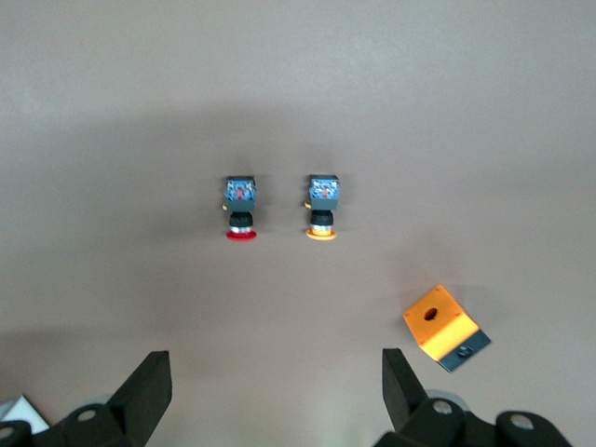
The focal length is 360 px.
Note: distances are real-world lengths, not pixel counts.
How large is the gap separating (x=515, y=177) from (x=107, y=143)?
1.665 ft

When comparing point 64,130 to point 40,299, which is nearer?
point 64,130

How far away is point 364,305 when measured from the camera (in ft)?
1.696

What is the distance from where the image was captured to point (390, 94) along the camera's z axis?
418 mm

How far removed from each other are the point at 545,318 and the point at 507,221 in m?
0.181

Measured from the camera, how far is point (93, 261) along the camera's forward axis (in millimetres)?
475

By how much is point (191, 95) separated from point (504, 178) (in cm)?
39.9

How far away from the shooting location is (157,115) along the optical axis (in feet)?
1.363

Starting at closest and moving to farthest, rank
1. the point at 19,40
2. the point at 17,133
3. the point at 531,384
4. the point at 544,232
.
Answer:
the point at 19,40 → the point at 17,133 → the point at 544,232 → the point at 531,384

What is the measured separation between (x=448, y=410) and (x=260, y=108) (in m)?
0.378

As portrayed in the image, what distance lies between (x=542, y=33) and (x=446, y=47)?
0.109m

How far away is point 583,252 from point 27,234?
75.1 centimetres

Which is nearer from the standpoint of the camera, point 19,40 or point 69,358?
point 19,40

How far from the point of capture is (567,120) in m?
0.437

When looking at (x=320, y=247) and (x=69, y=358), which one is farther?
(x=69, y=358)

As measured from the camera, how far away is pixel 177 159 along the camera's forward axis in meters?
0.434

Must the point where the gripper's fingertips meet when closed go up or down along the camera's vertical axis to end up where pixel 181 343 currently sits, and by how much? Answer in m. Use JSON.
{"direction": "down", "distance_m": 0.113}

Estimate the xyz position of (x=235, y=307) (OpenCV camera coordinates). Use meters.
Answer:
(-0.092, 0.117, 0.509)

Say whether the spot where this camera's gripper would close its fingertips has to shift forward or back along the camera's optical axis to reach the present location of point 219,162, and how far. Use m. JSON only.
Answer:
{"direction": "forward", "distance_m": 0.274}

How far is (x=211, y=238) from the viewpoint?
1.547ft

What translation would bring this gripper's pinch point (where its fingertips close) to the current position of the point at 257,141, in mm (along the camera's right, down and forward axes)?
(-40, -160, 267)

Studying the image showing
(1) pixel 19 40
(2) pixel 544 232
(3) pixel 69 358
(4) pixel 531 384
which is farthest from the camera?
(4) pixel 531 384

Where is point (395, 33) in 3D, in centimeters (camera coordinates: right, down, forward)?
(10.5, -21.1, 39.5)

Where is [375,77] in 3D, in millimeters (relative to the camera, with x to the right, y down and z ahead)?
(86, -169, 411)

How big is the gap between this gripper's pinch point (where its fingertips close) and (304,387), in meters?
0.447

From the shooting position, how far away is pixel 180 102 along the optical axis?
412mm

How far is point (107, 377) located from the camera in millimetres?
541
